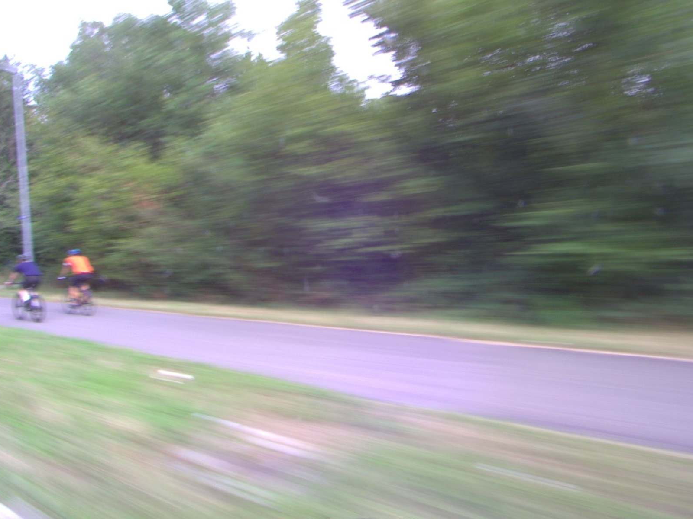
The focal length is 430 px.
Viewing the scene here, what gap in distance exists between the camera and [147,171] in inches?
578

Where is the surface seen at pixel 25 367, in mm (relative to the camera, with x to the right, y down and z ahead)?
(-5090, 1655, 6918)

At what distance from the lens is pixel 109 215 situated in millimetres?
15543

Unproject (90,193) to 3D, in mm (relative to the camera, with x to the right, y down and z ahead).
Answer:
(-8567, -2143, 14626)

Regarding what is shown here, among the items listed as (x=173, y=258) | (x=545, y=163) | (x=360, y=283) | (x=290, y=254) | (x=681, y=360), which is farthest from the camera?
(x=173, y=258)

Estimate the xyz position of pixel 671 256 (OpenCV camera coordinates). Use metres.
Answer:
(5.04, -0.05, 6.42)

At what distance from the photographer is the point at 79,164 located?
15.2 metres

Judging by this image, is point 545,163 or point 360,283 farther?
point 360,283

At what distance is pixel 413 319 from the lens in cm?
849

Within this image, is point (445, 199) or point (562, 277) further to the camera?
point (445, 199)

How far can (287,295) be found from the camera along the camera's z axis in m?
11.3

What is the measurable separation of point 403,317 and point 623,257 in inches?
155

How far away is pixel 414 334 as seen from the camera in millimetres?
7335

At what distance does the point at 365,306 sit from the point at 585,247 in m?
4.71

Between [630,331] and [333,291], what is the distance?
6087 millimetres

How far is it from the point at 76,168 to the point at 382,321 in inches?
634

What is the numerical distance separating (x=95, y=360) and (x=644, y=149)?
30.5 feet

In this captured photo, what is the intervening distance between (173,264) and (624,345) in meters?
11.4

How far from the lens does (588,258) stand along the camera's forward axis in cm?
689

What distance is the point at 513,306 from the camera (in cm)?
765

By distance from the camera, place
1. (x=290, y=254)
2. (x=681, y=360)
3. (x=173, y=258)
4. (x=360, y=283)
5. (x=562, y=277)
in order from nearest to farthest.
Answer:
(x=681, y=360) → (x=562, y=277) → (x=360, y=283) → (x=290, y=254) → (x=173, y=258)

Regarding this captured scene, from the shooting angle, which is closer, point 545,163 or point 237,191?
point 545,163

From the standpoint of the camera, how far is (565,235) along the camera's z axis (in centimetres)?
701
